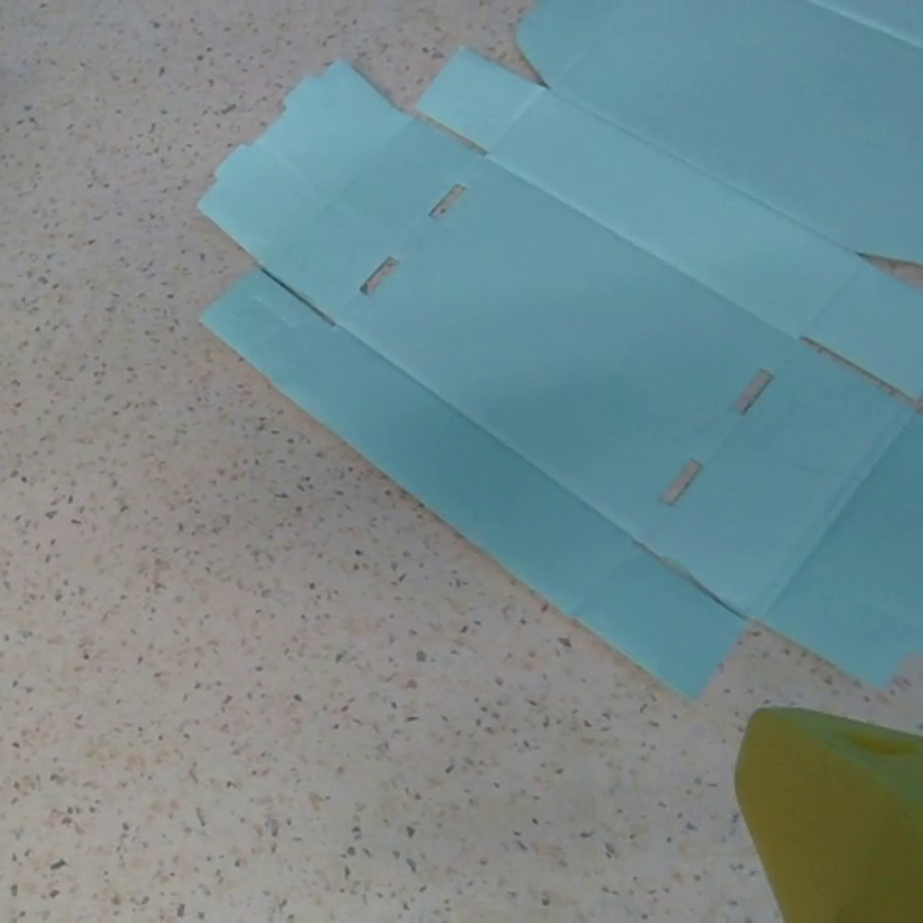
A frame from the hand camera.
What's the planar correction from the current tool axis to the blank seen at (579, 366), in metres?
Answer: Go 0.086 m right and 0.021 m down.
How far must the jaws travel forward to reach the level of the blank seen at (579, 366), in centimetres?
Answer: Approx. 21.2 cm.
